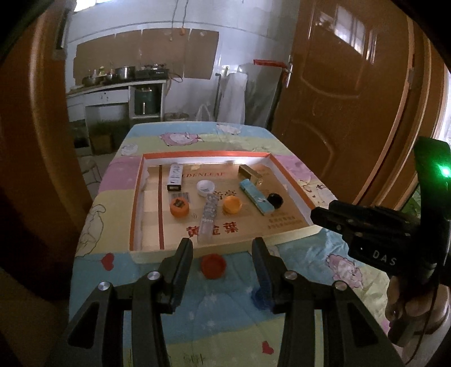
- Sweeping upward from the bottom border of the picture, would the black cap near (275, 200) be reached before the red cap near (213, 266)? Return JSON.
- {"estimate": "no"}
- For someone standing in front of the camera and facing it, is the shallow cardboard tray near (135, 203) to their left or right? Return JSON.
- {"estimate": "right"}
